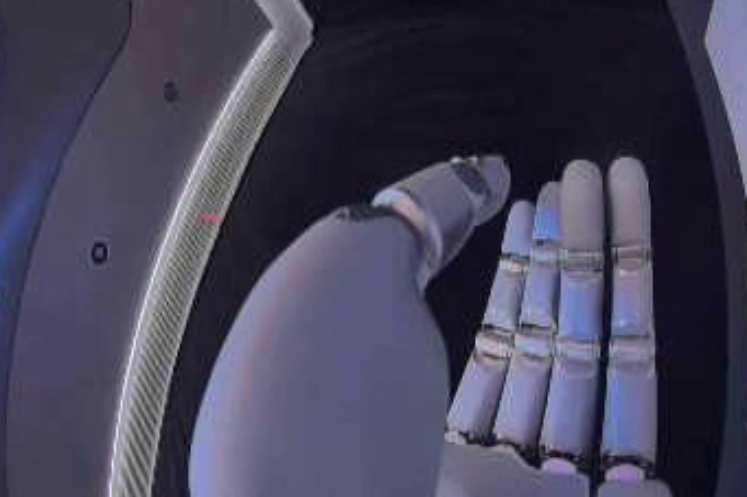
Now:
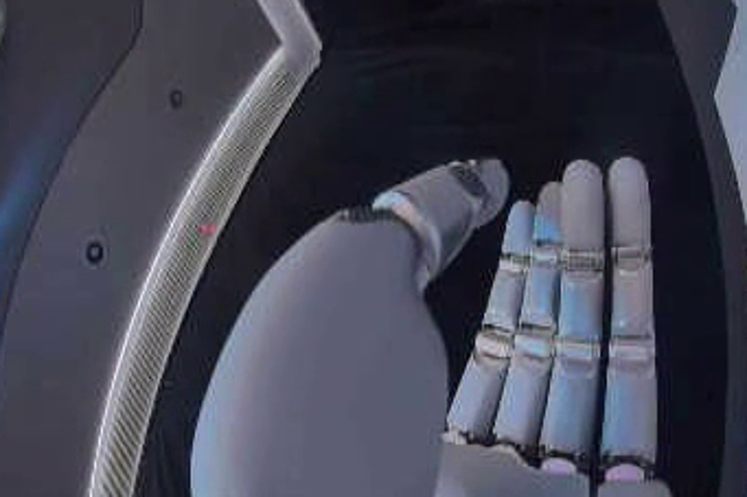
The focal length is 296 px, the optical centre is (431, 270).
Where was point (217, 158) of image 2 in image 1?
[215, 146]
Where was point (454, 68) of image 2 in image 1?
[447, 36]
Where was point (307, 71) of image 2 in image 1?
[300, 50]
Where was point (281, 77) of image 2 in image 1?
[274, 59]
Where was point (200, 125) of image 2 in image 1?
[196, 116]
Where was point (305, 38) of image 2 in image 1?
[296, 18]
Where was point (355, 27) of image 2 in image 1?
[346, 3]
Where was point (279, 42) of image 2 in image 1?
[270, 25]
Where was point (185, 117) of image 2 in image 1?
[180, 109]
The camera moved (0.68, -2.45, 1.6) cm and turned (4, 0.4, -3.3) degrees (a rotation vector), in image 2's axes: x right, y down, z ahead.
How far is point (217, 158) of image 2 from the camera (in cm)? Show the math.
Match in image 1: (215, 146)
Lens distortion: too large to triangulate
Depth by eye: about 120.8 cm
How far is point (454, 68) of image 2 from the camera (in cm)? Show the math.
Match in image 1: (447, 36)
Lens distortion: too large to triangulate
Depth by eye: about 104.5 cm
